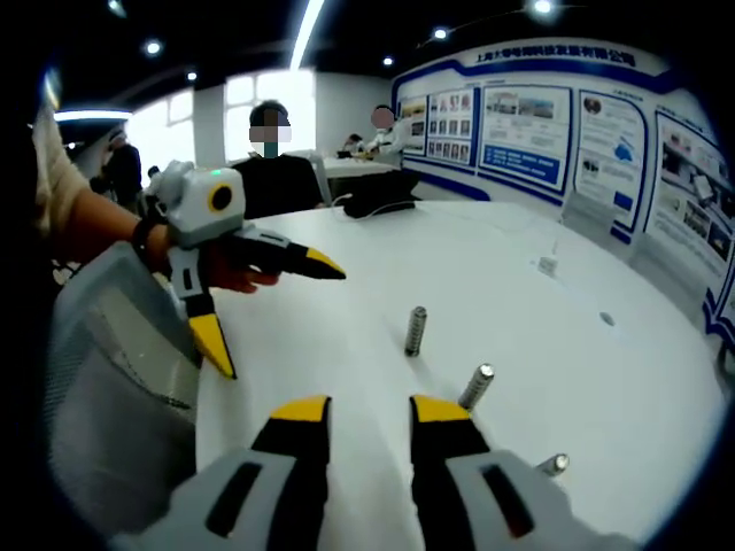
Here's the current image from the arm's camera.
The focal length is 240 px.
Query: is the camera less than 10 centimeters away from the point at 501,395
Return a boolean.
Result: false
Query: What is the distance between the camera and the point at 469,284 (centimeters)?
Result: approx. 36.1 centimeters
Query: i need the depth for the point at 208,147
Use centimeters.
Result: approx. 313.3 centimeters
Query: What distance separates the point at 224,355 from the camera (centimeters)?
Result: approx. 13.6 centimeters
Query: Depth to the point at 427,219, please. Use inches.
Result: approx. 24.9 inches
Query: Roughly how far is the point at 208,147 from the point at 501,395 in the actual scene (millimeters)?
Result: approx. 5002 millimeters
